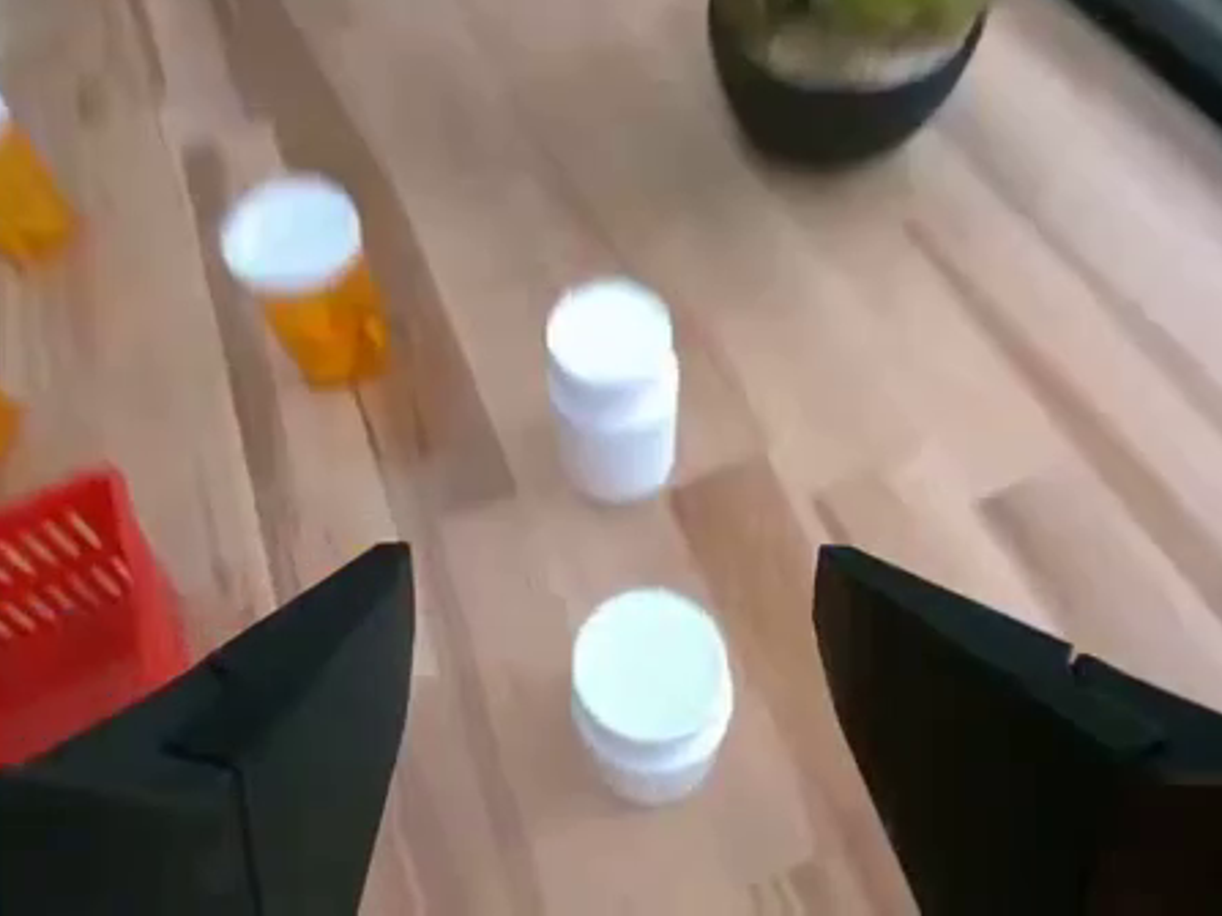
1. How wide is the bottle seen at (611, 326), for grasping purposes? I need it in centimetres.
~3.6 cm
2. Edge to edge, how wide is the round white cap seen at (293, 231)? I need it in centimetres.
~4.5 cm
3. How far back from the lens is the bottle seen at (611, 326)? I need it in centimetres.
~24.9 cm
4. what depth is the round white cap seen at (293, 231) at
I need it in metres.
~0.289 m
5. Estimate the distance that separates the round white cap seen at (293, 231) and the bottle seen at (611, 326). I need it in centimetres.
~11.4 cm
